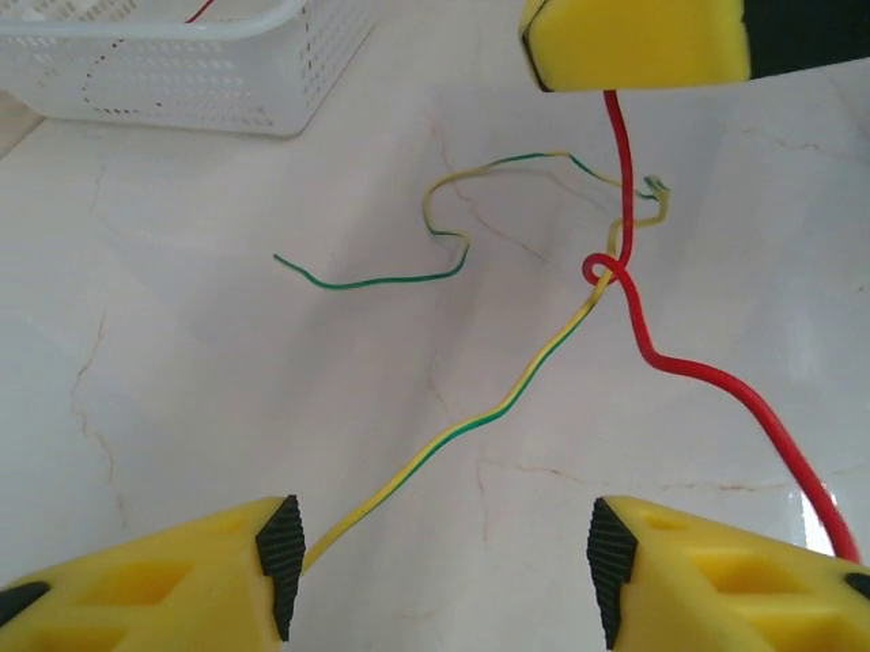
tool tip to the basket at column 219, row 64, distance please
(in inches) 13.9
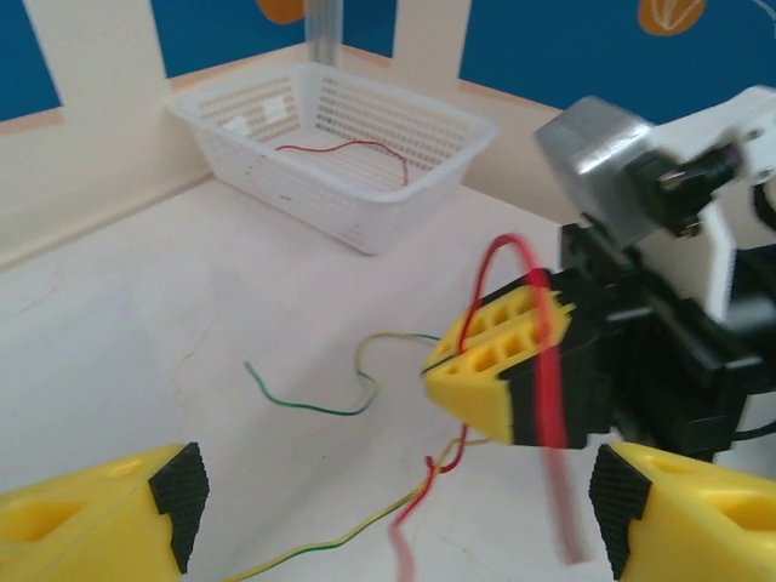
tool tip to the basket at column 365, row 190, distance please
(in inches) 15.2
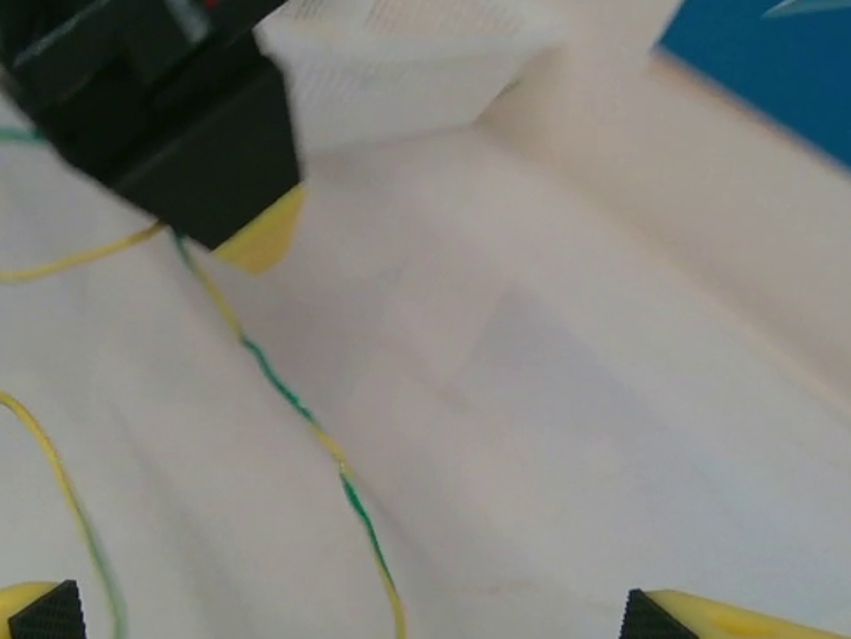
tool tip to the basket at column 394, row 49, distance please
(in inches) 17.1
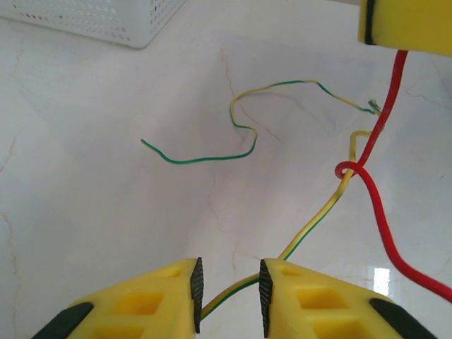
tool tip to the basket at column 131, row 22, distance please
(in inches) 13.2
